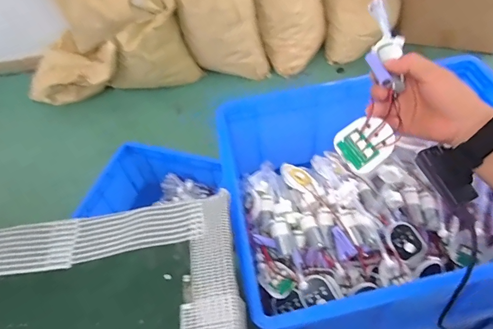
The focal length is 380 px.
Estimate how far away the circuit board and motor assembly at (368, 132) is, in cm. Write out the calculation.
Edges: (384, 5), (343, 161)
Physical span ≈ 18.4 cm
Apparent span = sqrt((384 - 343)^2 + (161 - 5)^2) = 161 px
Distance from the camera = focal length * physical span / apparent span = 380 * 18.4 / 161 = 43.4 cm
